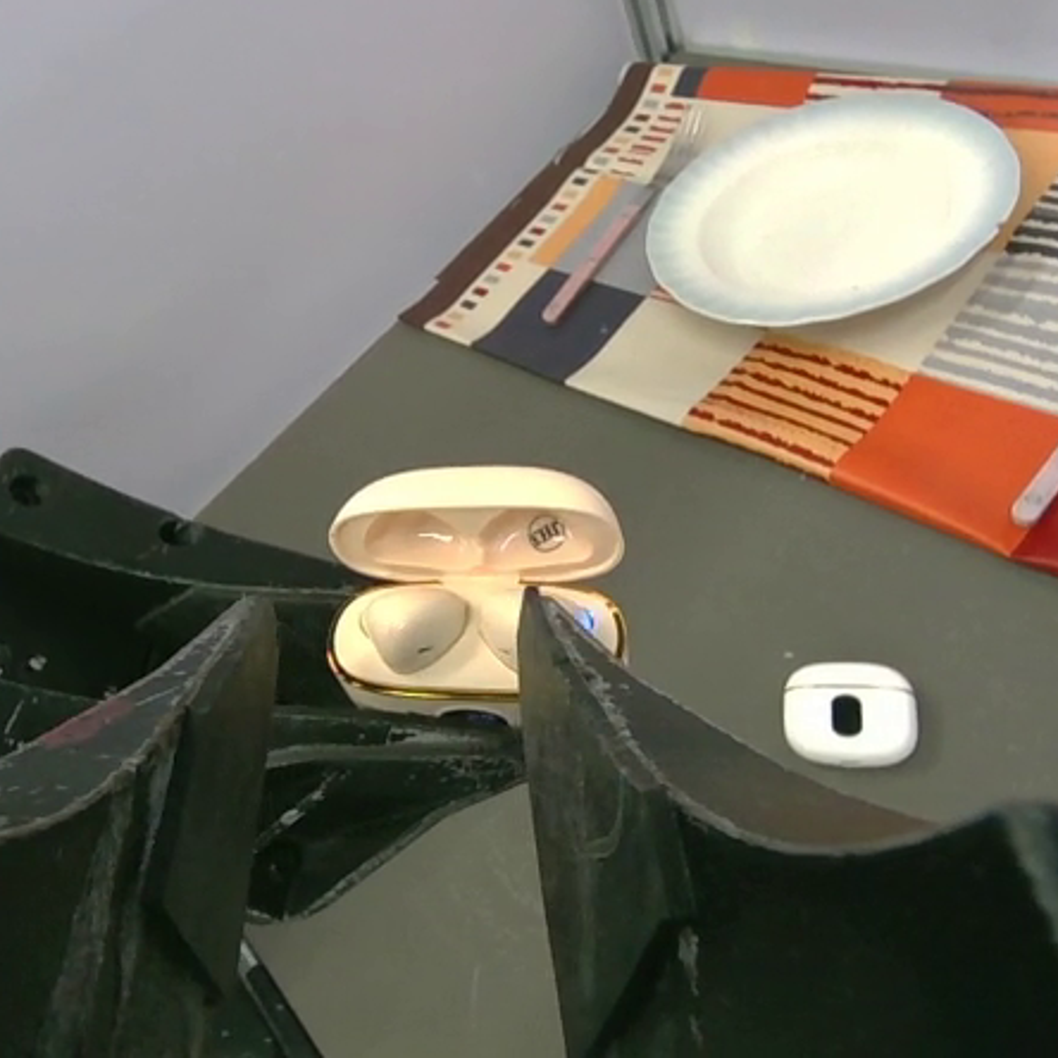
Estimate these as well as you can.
The real-world width of the earbud at (413, 627) is close to 1.7 centimetres.
Between the cream charging case at (456, 534) and the fork at (689, 129), the one closer to the camera is the cream charging case.
